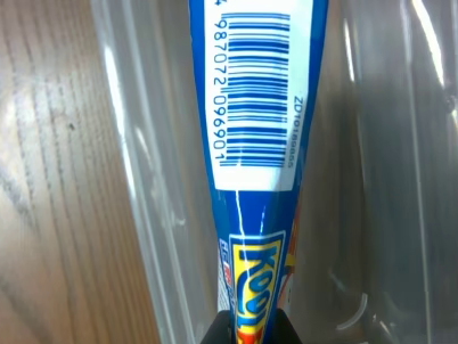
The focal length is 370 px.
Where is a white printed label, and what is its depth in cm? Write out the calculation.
Position in the image: (258, 30)
Edge pixels: (205, 95), (307, 95)
Apparent size = 307 − 205 = 102 px
Physical size ≈ 1.9 cm
Distance from the camera = focal length × physical size / apparent size = 370 × 1.9 / 102 = 6.9 cm
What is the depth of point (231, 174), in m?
0.071
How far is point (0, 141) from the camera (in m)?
0.226
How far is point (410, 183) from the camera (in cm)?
24.8
